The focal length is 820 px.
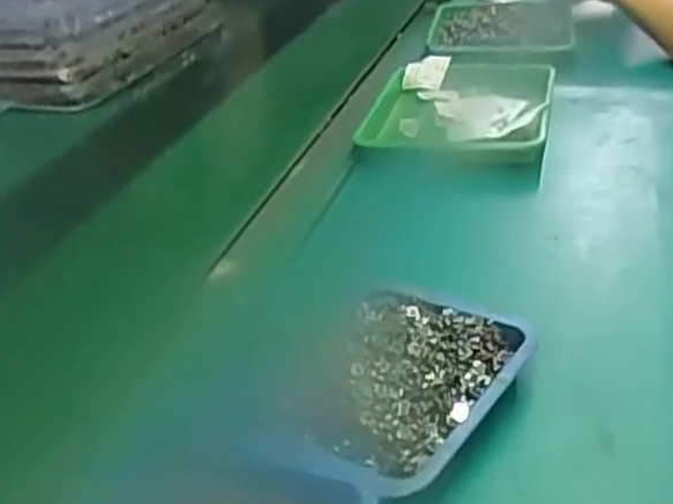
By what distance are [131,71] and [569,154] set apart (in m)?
0.573

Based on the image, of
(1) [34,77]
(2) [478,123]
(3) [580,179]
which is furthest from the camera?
(1) [34,77]

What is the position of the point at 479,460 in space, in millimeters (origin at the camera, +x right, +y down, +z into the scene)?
(75, 109, 434)

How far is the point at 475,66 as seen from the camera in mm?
894

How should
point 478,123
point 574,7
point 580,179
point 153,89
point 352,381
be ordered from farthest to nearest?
1. point 574,7
2. point 153,89
3. point 478,123
4. point 580,179
5. point 352,381

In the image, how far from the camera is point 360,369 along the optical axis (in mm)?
423

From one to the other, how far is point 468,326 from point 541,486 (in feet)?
0.299

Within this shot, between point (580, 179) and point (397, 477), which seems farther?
point (580, 179)

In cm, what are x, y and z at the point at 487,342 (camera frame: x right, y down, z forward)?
(8.2, 4.9, 45.1)

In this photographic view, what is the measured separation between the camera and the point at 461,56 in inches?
35.59

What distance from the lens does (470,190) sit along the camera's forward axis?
0.662m

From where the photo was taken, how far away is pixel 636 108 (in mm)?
795

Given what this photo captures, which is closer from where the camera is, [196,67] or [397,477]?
[397,477]

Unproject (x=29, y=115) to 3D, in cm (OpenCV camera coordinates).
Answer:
(-36.7, -16.4, 95.4)

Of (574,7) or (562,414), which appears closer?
(562,414)

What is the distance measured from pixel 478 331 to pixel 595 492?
0.102 meters

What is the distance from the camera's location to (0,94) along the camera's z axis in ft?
3.210

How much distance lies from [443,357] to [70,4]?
792mm

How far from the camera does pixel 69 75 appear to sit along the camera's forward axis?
0.919 metres

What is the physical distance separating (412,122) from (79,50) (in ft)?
1.377

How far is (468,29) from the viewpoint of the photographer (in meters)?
1.003

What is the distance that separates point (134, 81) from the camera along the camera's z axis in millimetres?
1046

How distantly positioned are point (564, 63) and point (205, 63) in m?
0.543
